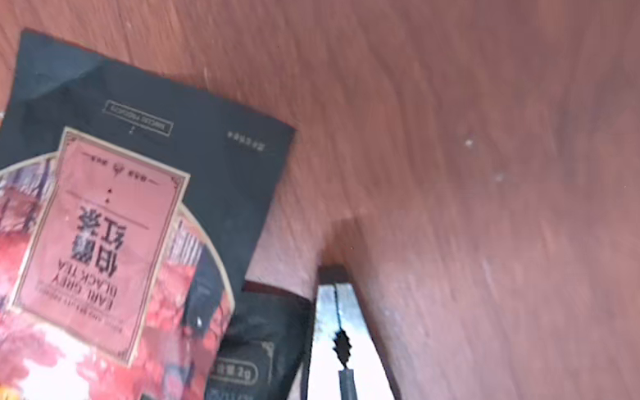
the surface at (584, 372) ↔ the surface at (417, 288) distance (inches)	1.6
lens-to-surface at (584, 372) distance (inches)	6.2
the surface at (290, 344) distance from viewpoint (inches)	5.8
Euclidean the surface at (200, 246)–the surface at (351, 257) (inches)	1.5
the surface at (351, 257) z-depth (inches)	5.9
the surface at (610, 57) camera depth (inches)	5.6
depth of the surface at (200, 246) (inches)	5.5
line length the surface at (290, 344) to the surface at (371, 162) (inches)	1.9
